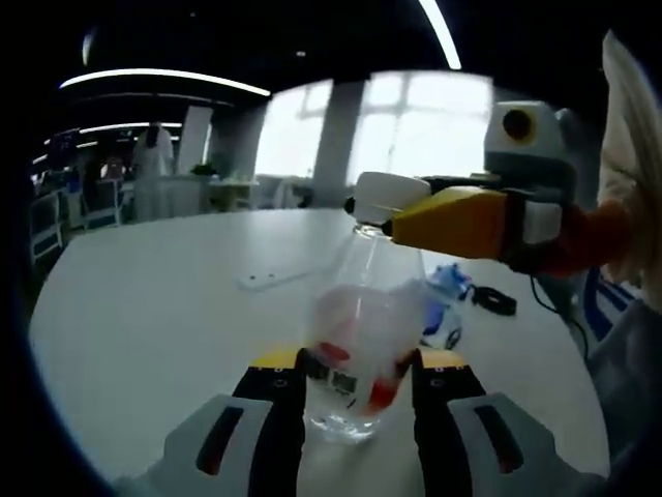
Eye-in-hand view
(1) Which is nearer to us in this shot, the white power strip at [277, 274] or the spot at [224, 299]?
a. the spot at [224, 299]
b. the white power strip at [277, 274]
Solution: a
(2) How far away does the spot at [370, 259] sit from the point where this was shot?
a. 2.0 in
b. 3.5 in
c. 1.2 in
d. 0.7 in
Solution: b
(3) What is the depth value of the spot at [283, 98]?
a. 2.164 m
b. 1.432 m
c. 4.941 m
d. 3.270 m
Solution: d
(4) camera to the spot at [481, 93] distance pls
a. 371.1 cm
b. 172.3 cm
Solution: b
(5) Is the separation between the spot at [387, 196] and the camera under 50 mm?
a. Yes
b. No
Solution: b
